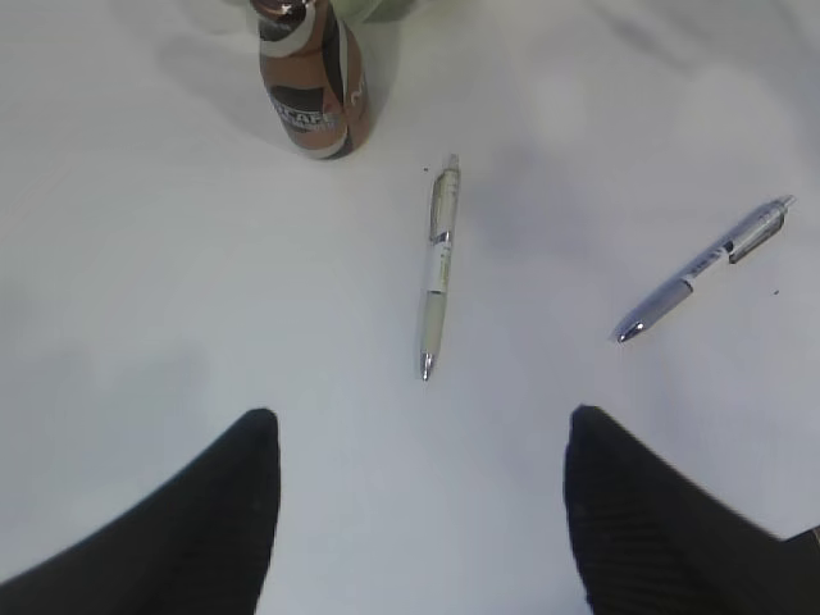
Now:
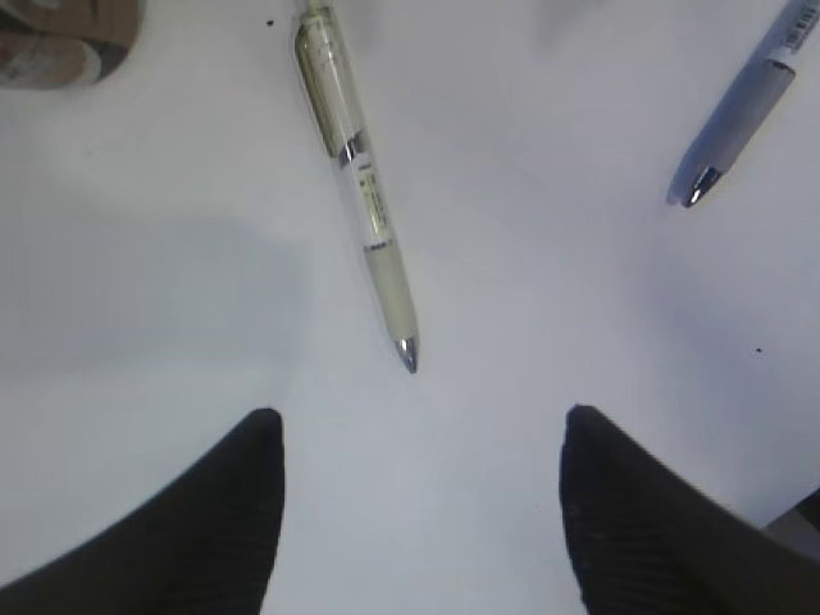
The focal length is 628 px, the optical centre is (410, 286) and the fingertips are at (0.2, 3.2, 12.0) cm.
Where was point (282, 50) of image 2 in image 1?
[426, 185]
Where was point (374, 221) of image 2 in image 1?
[440, 278]
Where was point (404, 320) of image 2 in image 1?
[434, 342]
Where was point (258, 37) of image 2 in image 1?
[416, 173]
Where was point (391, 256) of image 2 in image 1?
[441, 301]
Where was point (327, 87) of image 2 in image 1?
[443, 204]
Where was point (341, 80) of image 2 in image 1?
[452, 203]
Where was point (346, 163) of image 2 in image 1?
[437, 243]
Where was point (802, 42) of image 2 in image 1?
[698, 274]
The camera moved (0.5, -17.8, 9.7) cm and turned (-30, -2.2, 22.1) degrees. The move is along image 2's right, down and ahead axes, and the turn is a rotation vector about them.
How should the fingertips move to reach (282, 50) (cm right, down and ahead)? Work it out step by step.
Same point in image 1: (426, 185)
Lens distortion: small
With the camera's turn undone = (426, 185) rotated by (30, 2.2, -22.1) degrees = (332, -218)
Parallax in y = -218 - 50 = -268 px
Pixels from centre = -218 - 286 = -504 px
Depth = (focal length * move down - pixels from centre * move ahead) / parallax = (628 * (-17.8) - (-504) * 9.7) / (-268) = (-11178.4 - (-4888.8)) / (-268) = -6289.6 / (-268) = 23.5 cm
Right of the camera = (x - centre x) * depth / focal length = (282 - 410) * 23.5 / 628 = -4.8 cm
Down from the camera = (y - centre y) * depth / focal length = (50 - 286) * 23.5 / 628 = -8.8 cm
From the fingertips = (right, down, depth) - fingertips = (-4.8, -8.8, 23.5) - (0.2, 3.2, 12.0) = (-5.0, -12.0, 11.5) cm
Between the fingers? no
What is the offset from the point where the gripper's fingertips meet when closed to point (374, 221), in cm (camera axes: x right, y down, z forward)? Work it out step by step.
Same point in image 1: (440, 278)
Lens distortion: small
With the camera's turn undone = (440, 278) rotated by (30, 2.2, -22.1) degrees = (394, -97)
Parallax in y = -97 - 221 = -318 px
Pixels from centre = -97 - 286 = -383 px
Depth = (focal length * move down - pixels from centre * move ahead) / parallax = (628 * (-17.8) - (-383) * 9.7) / (-318) = (-11178.4 - (-3715.1)) / (-318) = -7463.3 / (-318) = 23.5 cm
Right of the camera = (x - centre x) * depth / focal length = (374 - 410) * 23.5 / 628 = -1.3 cm
Down from the camera = (y - centre y) * depth / focal length = (221 - 286) * 23.5 / 628 = -2.4 cm
From the fingertips = (right, down, depth) - fingertips = (-1.3, -2.4, 23.5) - (0.2, 3.2, 12.0) = (-1.5, -5.6, 11.5) cm
Between the fingers? no
